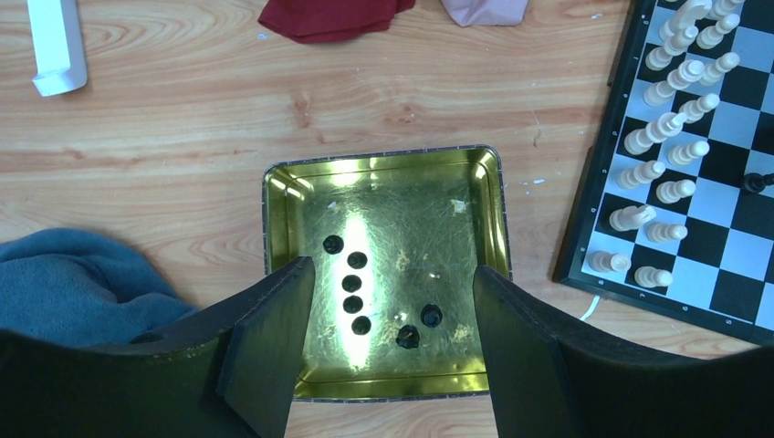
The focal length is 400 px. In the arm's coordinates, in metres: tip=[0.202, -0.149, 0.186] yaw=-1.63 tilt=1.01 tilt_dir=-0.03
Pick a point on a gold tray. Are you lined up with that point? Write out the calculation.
Gold tray: pixel (410, 204)
Where the gripper would land if it went straight down: (405, 275)
Error right in the image ≈ 0.003 m
Error up in the image ≈ 0.057 m
Image right, in the arm's axes = (cos(yaw), sin(yaw)) = (cos(-1.63), sin(-1.63)) = (-0.059, -0.998)
Image up, in the arm's axes = (-sin(yaw), cos(yaw)) = (0.998, -0.059)
Move = error right × image right + error up × image up = 0.003 × (-0.059, -0.998) + 0.057 × (0.998, -0.059) = (0.057, -0.006) m
Target = tip + move = (0.202, -0.149) + (0.057, -0.006) = (0.259, -0.155) m
Distance to move = √(0.057² + (-0.006)²) = 0.057 m
Lined up (within 0.02 m)? 0.057 ≥ 0.02, so no
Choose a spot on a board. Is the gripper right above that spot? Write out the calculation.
Board: pixel (718, 262)
Where the gripper would land if it went straight down: (405, 275)
Error right in the image ≈ 0.235 m
Error up in the image ≈ 0.013 m
Image right, in the arm's axes = (cos(yaw), sin(yaw)) = (cos(-1.63), sin(-1.63)) = (-0.059, -0.998)
Image up, in the arm's axes = (-sin(yaw), cos(yaw)) = (0.998, -0.059)
Move = error right × image right + error up × image up = 0.235 × (-0.059, -0.998) + 0.013 × (0.998, -0.059) = (-0.001, -0.235) m
Target = tip + move = (0.202, -0.149) + (-0.001, -0.235) = (0.201, -0.384) m
Distance to move = √((-0.001)² + (-0.235)²) = 0.235 m
Lined up (within 0.02 m)? 0.235 ≥ 0.02, so no
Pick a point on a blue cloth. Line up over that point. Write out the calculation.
Blue cloth: pixel (87, 296)
Where the gripper would land if it went straight down: (405, 275)
Error right in the image ≈ -0.221 m
Error up in the image ≈ -0.019 m
Image right, in the arm's axes = (cos(yaw), sin(yaw)) = (cos(-1.63), sin(-1.63)) = (-0.059, -0.998)
Image up, in the arm's axes = (-sin(yaw), cos(yaw)) = (0.998, -0.059)
Move = error right × image right + error up × image up = -0.221 × (-0.059, -0.998) + (-0.019) × (0.998, -0.059) = (-0.006, 0.222) m
Target = tip + move = (0.202, -0.149) + (-0.006, 0.222) = (0.196, 0.073) m
Distance to move = √((-0.006)² + 0.222²) = 0.222 m
Lined up before the move (within 0.02 m)? 0.222 ≥ 0.02, so no
